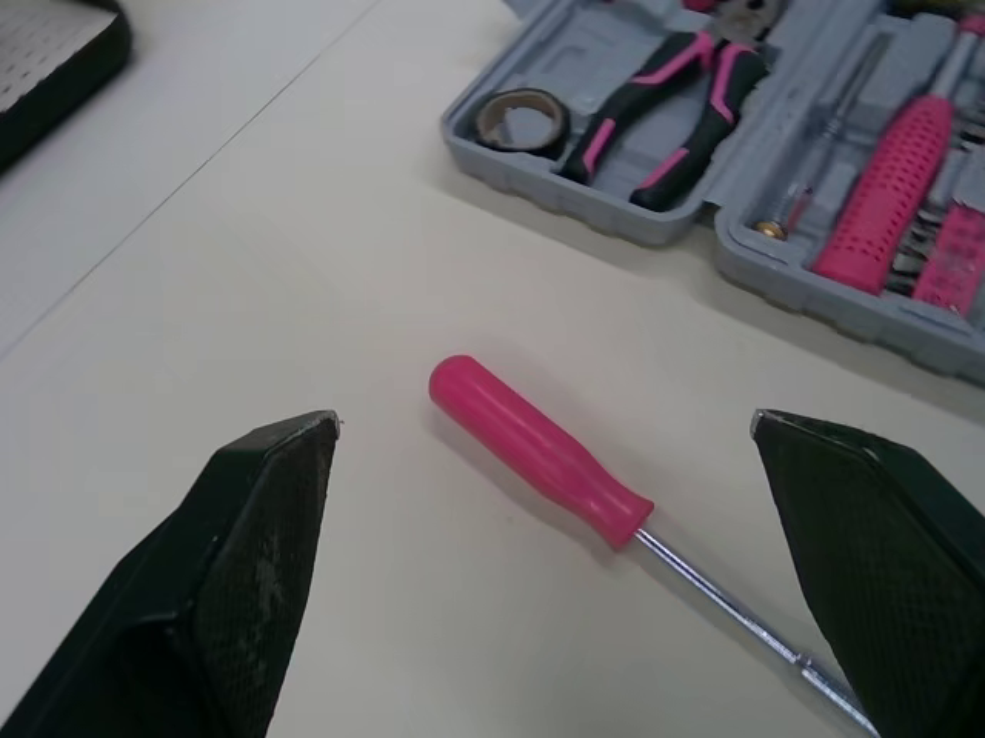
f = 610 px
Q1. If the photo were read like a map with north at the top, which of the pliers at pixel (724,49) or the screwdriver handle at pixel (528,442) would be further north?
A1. The pliers

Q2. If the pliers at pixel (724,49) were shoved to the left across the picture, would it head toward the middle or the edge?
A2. The middle

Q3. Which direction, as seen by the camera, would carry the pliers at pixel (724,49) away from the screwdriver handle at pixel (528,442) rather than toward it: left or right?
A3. Right

